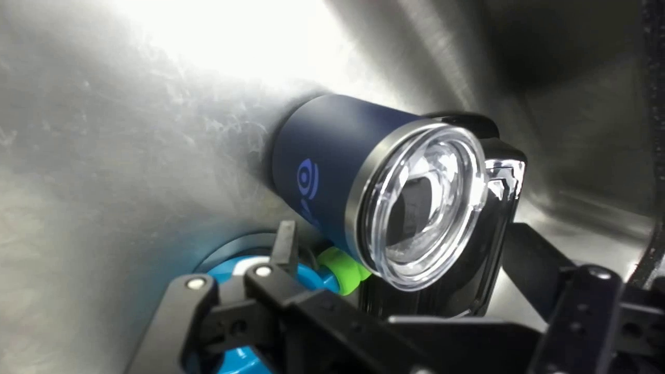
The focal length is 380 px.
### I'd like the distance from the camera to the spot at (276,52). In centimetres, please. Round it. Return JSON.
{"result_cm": 23}

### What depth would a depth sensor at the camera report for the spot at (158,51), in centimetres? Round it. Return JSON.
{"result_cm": 19}

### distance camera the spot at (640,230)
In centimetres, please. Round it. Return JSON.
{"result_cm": 37}

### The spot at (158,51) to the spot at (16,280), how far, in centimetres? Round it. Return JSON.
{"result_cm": 14}

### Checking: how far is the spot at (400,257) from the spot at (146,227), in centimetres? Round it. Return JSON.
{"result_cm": 14}

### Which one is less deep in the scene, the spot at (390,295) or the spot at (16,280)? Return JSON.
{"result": "spot at (16,280)"}

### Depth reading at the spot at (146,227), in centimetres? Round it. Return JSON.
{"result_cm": 22}

